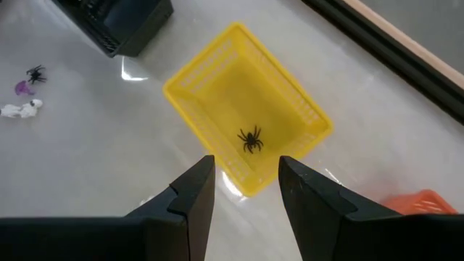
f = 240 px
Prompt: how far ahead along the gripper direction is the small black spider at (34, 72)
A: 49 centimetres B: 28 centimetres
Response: B

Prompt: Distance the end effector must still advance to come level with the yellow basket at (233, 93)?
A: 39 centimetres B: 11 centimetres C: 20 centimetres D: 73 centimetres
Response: C

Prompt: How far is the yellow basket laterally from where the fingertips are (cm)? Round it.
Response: left: 1 centimetre

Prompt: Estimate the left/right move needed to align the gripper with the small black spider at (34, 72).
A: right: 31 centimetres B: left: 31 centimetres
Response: B

